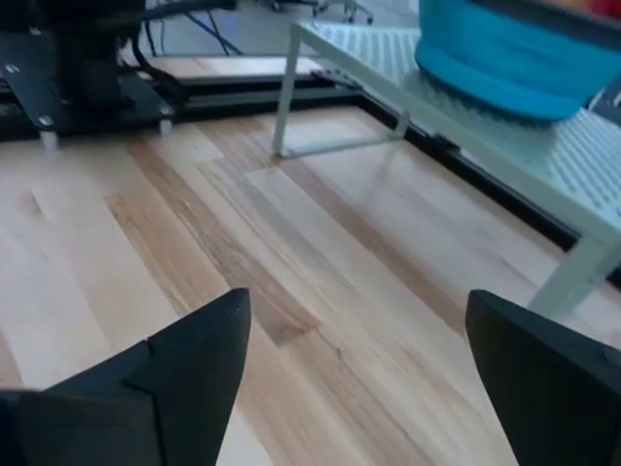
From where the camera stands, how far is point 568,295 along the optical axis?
0.260 m

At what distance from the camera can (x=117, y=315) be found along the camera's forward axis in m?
0.265

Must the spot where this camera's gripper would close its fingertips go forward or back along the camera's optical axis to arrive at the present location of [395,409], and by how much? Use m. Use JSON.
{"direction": "forward", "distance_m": 0.152}

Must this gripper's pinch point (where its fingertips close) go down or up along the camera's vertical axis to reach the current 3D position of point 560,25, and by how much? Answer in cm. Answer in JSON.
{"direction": "up", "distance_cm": 14.0}

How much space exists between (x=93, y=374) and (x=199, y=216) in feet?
0.986

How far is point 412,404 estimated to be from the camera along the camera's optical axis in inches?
10.46

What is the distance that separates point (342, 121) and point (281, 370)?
40.6 cm

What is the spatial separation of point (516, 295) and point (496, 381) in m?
0.326

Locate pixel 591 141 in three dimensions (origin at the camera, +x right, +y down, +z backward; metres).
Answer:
(0.228, -0.074, -0.333)

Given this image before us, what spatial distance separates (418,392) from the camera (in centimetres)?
27.4

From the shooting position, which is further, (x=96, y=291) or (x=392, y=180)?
(x=392, y=180)

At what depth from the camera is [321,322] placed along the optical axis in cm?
30.0

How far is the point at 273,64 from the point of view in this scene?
0.657 m

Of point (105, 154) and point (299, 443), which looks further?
point (105, 154)

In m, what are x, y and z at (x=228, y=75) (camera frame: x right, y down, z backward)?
(-0.107, -0.206, -0.554)

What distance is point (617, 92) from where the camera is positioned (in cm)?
260.7

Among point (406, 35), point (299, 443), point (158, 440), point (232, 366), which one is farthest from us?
point (406, 35)

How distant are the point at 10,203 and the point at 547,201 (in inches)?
14.59

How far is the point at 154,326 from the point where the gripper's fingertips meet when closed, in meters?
0.195

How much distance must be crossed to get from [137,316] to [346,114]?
433mm

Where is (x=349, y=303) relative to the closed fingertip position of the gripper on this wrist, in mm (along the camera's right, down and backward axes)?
(17, 34, -212)

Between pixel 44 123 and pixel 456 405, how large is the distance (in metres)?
0.391

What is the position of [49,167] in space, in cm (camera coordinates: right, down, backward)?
(-21.8, -5.5, -35.6)

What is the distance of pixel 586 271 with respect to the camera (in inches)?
9.73

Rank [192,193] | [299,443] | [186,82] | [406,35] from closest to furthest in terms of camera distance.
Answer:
[299,443], [192,193], [406,35], [186,82]

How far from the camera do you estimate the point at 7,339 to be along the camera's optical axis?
236 mm

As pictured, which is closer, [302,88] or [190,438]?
[190,438]
